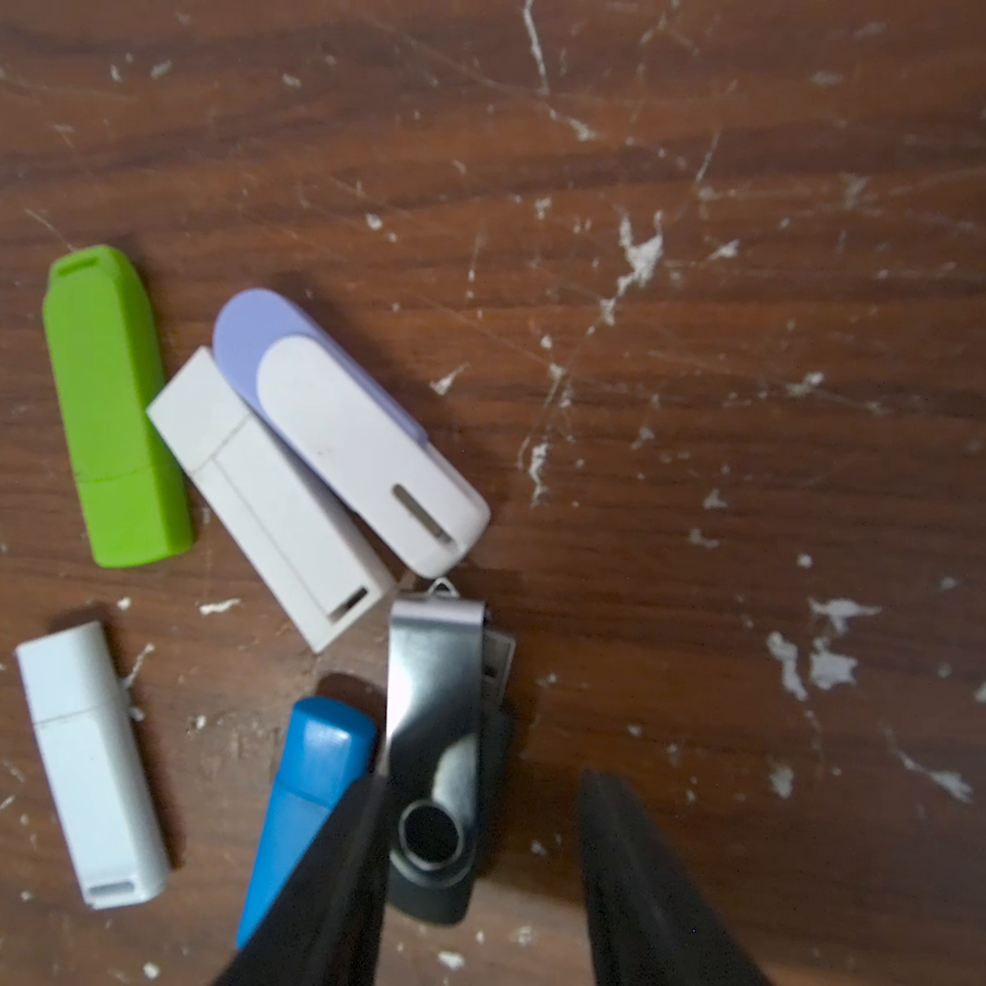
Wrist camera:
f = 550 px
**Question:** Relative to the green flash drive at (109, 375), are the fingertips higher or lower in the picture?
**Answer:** The fingertips are lower in the picture.

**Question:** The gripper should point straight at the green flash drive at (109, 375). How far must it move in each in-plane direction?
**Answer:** Go 76 millimetres left and 58 millimetres up.

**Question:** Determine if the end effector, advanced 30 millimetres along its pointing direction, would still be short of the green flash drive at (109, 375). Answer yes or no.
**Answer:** Yes

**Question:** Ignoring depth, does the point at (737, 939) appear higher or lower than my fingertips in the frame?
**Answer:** The point at (737, 939) is lower in the frame.

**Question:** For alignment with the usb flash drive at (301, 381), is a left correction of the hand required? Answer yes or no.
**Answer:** Yes

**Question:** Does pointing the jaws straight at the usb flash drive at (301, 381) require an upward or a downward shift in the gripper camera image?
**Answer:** Camera frame says up.

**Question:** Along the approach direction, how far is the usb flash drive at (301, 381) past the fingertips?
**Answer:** Roughly 37 millimetres ahead of the tips.

